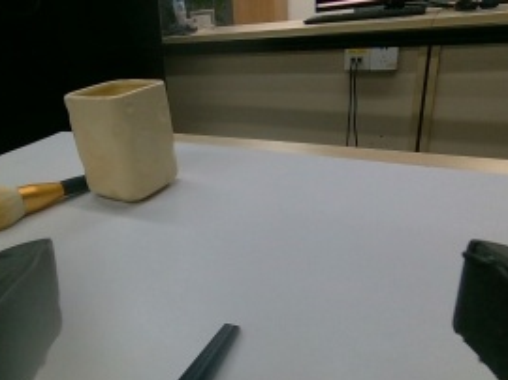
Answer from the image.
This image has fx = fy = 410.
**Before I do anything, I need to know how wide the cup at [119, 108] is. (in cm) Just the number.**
9.7

